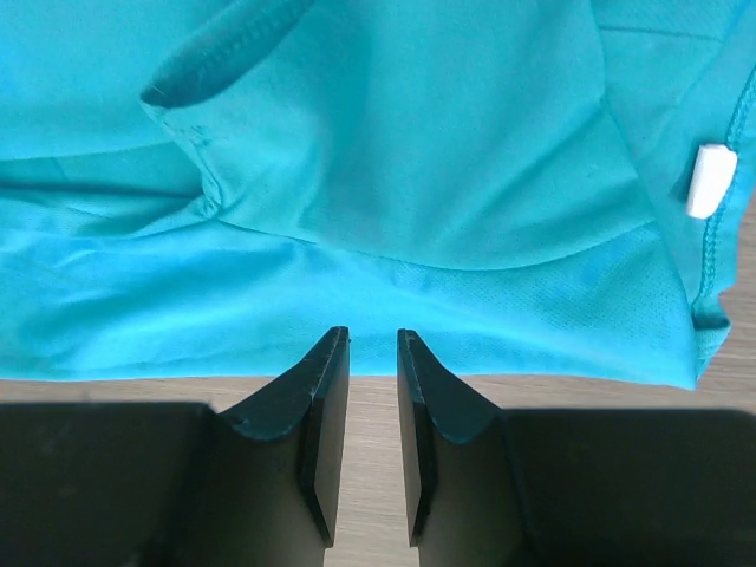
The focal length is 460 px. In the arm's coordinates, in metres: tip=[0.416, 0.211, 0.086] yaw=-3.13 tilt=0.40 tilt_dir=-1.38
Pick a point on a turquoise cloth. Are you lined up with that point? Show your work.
Turquoise cloth: pixel (457, 171)
Spot straight below the gripper: (383, 267)
Error right in the picture ≈ 0.028 m
Error up in the picture ≈ 0.042 m
Picture right, in the arm's axes = (cos(yaw), sin(yaw)) = (cos(-3.13), sin(-3.13)) = (-1.000, -0.012)
Picture up, in the arm's axes = (-sin(yaw), cos(yaw)) = (0.012, -1.000)
Move = error right · picture right + error up · picture up = 0.028 · (-1.000, -0.012) + 0.042 · (0.012, -1.000) = (-0.027, -0.042) m
Target = tip + move = (0.416, 0.211) + (-0.027, -0.042) = (0.389, 0.169) m
Distance to move = √((-0.027)² + (-0.042)²) = 0.050 m
Lined up (within 0.02 m)? 0.050 ≥ 0.02, so no
